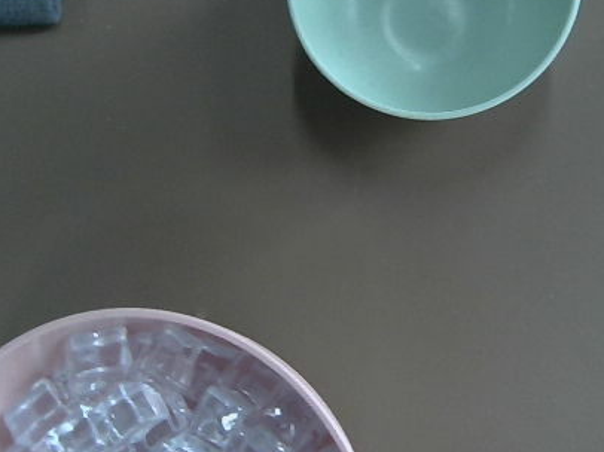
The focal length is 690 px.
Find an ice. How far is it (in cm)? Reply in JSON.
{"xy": [42, 411], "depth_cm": 30.8}
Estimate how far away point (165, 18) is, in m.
0.39
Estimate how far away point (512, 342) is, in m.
0.35
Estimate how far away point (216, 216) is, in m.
0.37
